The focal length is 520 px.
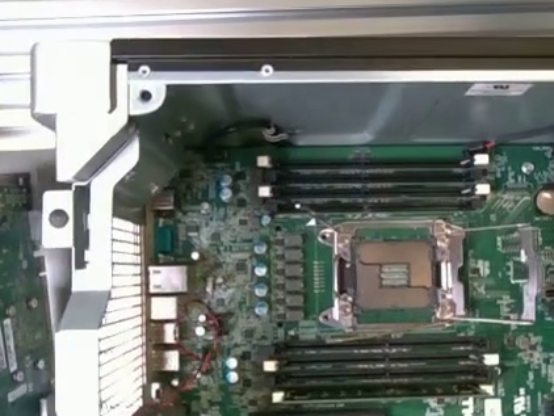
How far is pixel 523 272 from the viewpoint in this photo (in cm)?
35.0

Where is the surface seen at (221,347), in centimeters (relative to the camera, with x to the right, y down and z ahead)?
(-3.8, 9.6, 35.0)

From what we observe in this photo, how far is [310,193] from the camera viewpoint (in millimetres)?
360

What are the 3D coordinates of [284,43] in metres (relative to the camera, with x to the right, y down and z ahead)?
(0.003, -0.067, 0.218)

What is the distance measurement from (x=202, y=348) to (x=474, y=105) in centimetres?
22.9

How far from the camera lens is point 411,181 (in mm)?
359

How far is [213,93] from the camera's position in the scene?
236mm

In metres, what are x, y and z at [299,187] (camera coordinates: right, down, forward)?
(0.016, -0.014, 0.360)

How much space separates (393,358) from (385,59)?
0.210 metres

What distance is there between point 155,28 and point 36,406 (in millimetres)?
277

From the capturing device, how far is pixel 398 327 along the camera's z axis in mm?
346

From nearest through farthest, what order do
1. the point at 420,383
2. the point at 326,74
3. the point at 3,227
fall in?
the point at 326,74 → the point at 3,227 → the point at 420,383

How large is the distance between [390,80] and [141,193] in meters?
0.147

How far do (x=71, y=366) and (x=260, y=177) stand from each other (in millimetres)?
190

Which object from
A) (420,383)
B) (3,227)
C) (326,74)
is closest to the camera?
(326,74)

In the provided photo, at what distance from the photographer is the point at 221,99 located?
24.8cm

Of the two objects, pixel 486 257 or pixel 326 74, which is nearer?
pixel 326 74

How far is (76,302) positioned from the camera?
216 millimetres

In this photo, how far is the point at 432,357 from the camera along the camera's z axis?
0.341 metres

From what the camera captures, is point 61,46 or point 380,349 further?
point 380,349

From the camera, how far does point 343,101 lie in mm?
254

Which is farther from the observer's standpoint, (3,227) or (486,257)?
(486,257)
